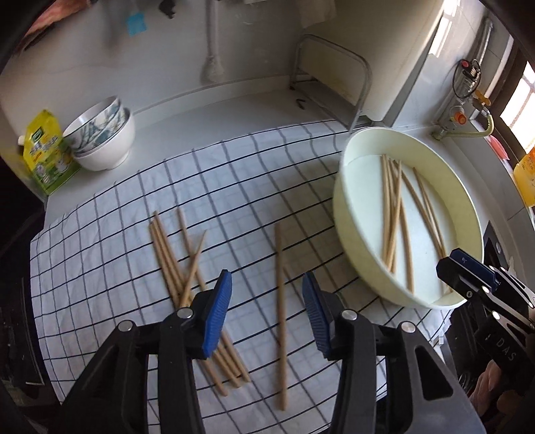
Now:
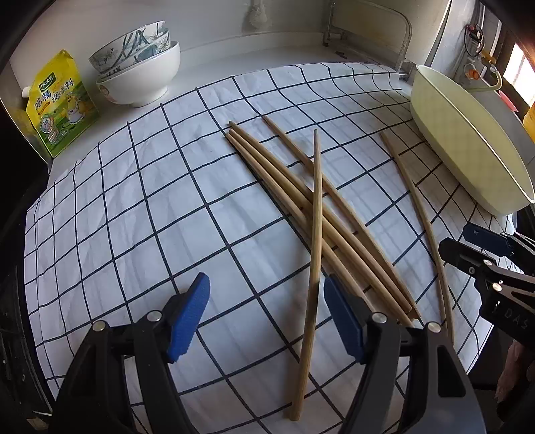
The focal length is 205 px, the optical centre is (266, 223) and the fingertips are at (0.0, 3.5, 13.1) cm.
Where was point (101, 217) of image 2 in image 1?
[80, 268]
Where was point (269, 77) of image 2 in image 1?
[194, 161]
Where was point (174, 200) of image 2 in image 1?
[116, 272]
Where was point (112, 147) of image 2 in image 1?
[85, 214]
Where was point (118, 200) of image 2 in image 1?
[89, 260]
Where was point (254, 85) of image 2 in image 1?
[181, 170]
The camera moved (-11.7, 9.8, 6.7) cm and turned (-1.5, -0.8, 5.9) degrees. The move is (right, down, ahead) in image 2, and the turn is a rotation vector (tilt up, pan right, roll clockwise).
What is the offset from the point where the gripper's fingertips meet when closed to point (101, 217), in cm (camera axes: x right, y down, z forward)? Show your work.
In image 1: (80, 268)
Lens distortion: too large to triangulate
Depth by eye ≈ 14.9 cm
Right of the camera ≈ -15.8 cm
Down from the camera ≈ -0.7 cm
From the fingertips = (right, down, depth) - fingertips = (-15.8, -0.7, 14.9) - (0.0, 3.5, 13.1) = (-15.8, -4.2, 1.8) cm
Between the fingers? no
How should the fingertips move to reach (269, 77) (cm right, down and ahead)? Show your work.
In image 1: (194, 161)
Lens distortion: too large to triangulate
Depth by eye ≈ 21.5 cm
Right of the camera ≈ 0.3 cm
Down from the camera ≈ -18.8 cm
From the fingertips = (right, down, depth) - fingertips = (0.3, -18.8, 21.5) - (0.0, 3.5, 13.1) = (0.3, -22.3, 8.4) cm
Between the fingers? no
